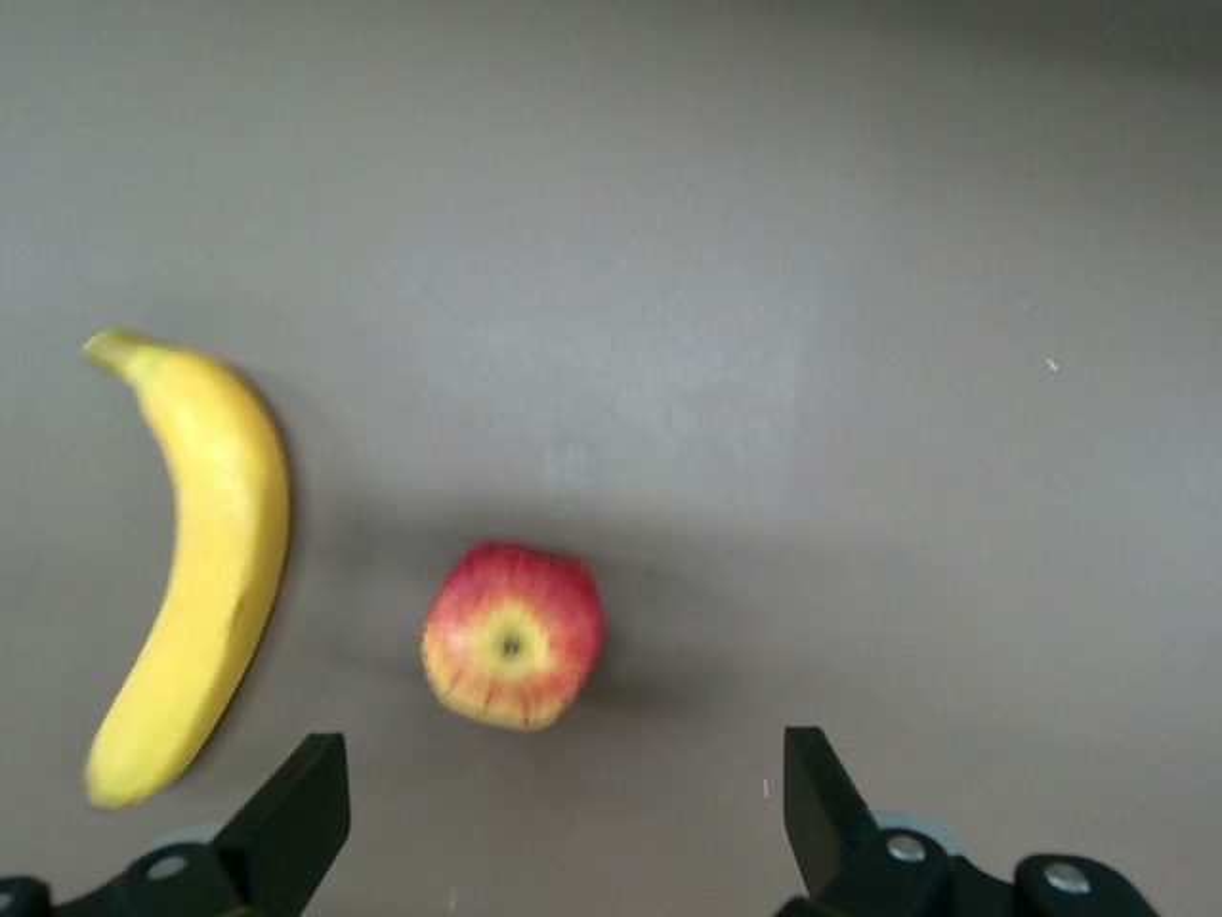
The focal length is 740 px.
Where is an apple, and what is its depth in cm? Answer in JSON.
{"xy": [516, 625], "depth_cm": 26.4}
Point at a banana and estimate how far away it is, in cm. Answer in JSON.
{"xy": [214, 428], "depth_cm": 28.7}
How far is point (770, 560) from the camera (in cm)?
32.2
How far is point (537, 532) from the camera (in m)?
0.32
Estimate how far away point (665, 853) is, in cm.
32.6
